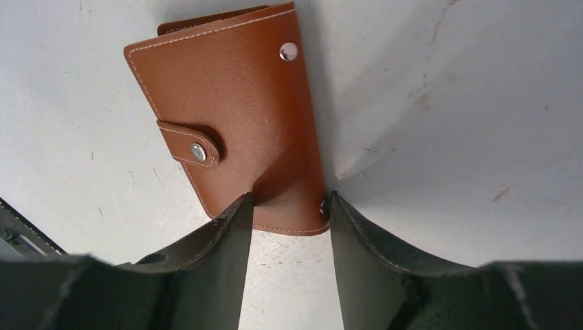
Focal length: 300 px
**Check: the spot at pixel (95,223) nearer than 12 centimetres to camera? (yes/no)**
No.

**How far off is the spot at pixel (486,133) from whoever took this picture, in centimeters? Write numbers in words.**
Eleven centimetres.

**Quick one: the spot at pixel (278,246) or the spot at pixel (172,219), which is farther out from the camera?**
The spot at pixel (172,219).

